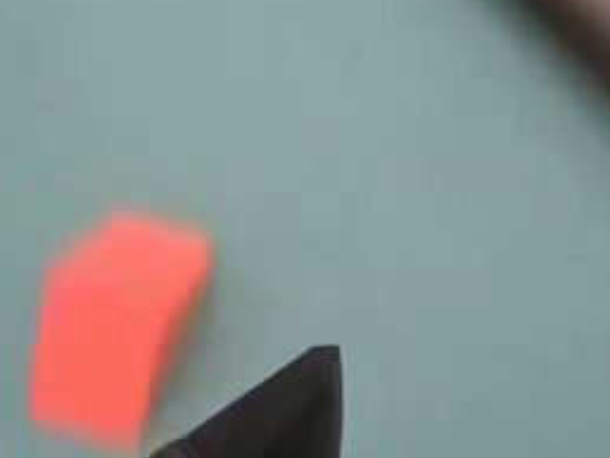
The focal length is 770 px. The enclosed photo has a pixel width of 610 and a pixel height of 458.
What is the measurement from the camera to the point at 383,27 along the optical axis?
25.1cm

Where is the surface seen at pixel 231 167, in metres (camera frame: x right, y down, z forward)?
(-0.020, -0.018, 0.231)

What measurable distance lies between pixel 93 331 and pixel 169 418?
1.16 inches

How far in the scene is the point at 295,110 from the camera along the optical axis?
0.24 m

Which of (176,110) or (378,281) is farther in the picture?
(176,110)

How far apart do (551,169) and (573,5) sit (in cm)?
5.4

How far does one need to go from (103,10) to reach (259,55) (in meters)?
0.05

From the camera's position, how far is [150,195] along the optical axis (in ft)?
0.75

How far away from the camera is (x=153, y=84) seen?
0.794ft

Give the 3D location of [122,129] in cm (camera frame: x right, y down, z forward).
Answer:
(-5.2, -2.9, 23.6)

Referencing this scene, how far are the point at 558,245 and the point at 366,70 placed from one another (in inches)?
3.23

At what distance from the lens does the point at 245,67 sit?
9.63 inches

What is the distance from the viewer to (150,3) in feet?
0.83

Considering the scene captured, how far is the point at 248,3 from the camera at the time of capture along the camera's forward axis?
0.25 m

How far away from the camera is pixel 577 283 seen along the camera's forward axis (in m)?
0.22

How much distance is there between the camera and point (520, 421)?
0.20m

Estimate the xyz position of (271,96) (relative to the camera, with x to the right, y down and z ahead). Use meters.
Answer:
(-0.009, -0.041, 0.241)

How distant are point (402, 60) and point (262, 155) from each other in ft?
0.18

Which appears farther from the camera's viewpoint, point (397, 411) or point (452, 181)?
point (452, 181)
